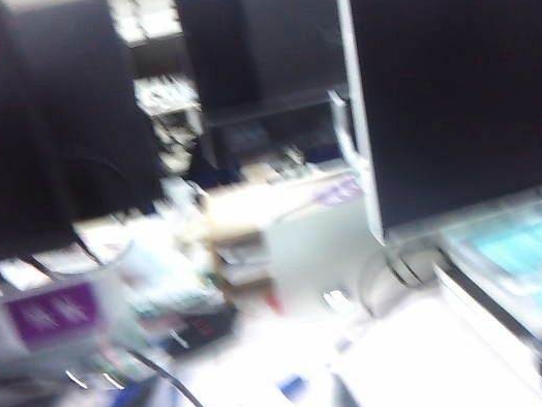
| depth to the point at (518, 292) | 50 cm |
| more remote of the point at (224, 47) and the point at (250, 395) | the point at (224, 47) |
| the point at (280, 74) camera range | 79 cm |
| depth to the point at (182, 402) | 58 cm |
